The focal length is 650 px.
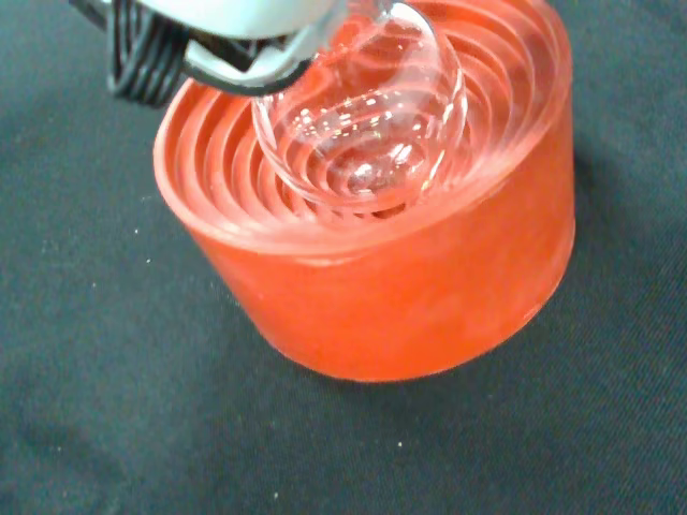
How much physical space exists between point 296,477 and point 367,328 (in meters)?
0.04

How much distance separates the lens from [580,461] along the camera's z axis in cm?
13.2

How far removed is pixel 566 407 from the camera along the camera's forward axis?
0.14m

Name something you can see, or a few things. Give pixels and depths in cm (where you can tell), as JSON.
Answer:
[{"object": "red ribbed stand", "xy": [375, 267], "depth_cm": 12.2}, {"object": "clear round-bottom flask", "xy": [366, 129]}]

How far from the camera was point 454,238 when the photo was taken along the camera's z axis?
12.2 centimetres

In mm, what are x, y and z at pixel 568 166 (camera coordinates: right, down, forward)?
(48, -20, 144)

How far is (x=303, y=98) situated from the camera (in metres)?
0.15

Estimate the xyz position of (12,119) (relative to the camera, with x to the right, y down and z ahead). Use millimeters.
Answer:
(-144, -60, 286)

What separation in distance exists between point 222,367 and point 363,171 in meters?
0.07

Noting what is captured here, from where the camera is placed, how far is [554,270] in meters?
0.15

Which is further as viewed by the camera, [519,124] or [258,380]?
[258,380]

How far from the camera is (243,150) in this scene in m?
0.16

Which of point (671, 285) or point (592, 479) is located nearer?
point (592, 479)

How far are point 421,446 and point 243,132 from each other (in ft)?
0.29

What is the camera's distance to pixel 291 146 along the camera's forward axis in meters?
0.15

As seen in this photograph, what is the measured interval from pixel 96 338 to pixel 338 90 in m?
0.10

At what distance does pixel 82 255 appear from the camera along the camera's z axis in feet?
0.71

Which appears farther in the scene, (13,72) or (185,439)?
(13,72)
